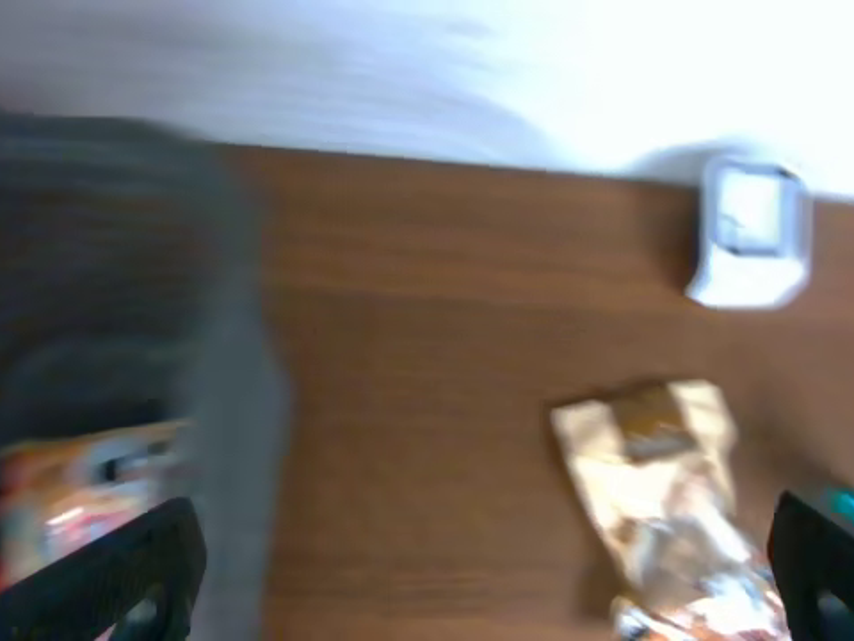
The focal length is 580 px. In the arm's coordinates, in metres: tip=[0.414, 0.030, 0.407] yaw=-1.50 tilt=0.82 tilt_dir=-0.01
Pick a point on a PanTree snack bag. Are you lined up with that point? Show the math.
PanTree snack bag: at (650, 437)
Where the gripper would land, going straight down: (444, 536)
Gap right in the picture ≈ 0.177 m
Gap up in the picture ≈ 0.084 m
Picture right, in the arm's axes = (cos(yaw), sin(yaw)) = (cos(-1.50), sin(-1.50)) = (0.071, -0.997)
Picture up, in the arm's axes = (-sin(yaw), cos(yaw)) = (0.997, 0.071)
Move = gap right × picture right + gap up × picture up = 0.177 × (0.071, -0.997) + 0.084 × (0.997, 0.071) = (0.096, -0.171) m
Goal = tip + move = (0.414, 0.030) + (0.096, -0.171) = (0.510, -0.141) m
Length of the move = √(0.096² + (-0.171)²) = 0.196 m
Lined up (within 0.02 m)? 0.196 ≥ 0.02, so no
